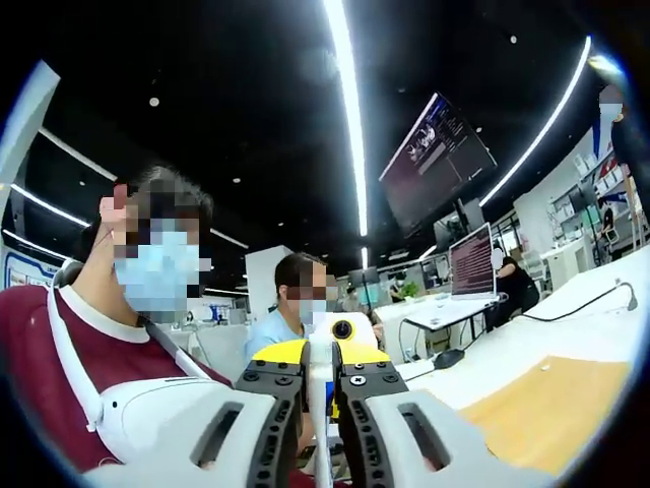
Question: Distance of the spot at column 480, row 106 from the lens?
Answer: 1.78 m

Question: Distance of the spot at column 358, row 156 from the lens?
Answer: 2.33 m

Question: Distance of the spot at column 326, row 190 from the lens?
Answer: 3.32 m

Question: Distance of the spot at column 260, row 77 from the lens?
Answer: 1.47 m

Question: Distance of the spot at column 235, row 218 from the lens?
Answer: 3.65 m

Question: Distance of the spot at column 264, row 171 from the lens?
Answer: 2.72 m

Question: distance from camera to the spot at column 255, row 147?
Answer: 2.30 m

